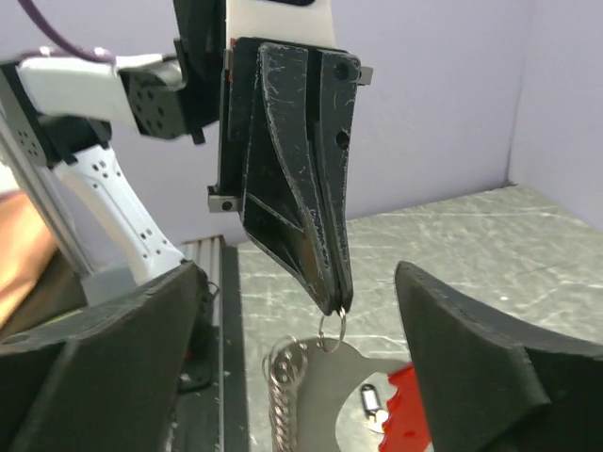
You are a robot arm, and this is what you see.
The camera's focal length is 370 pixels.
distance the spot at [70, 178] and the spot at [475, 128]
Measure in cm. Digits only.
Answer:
80.5
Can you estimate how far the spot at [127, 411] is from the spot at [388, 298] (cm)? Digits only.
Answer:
58.3
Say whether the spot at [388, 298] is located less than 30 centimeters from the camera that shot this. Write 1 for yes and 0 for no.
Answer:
0
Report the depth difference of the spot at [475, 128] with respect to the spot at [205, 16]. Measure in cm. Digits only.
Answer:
62.1
